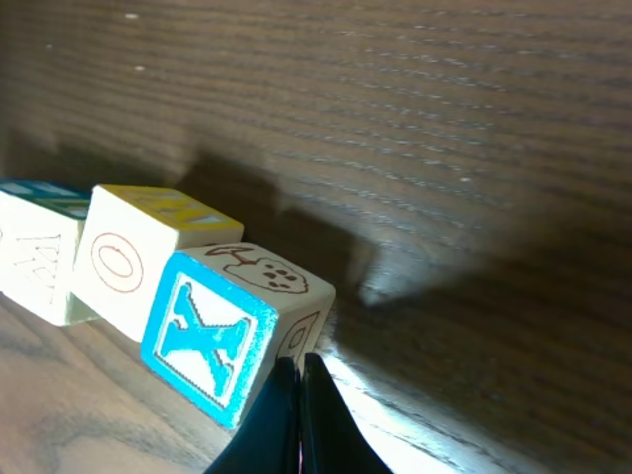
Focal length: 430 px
### Camera-to-pixel <421, 32> range? I need it in millimeters. Format: JSON
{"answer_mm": 97}

### What's nearer the camera in this picture, pixel <630, 152> or pixel <62, 115>? Format: JSON
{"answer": "pixel <630, 152>"}

### Am I right that pixel <19, 67> is closer to the camera than pixel <371, 23>, or not? Format: JSON
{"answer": false}

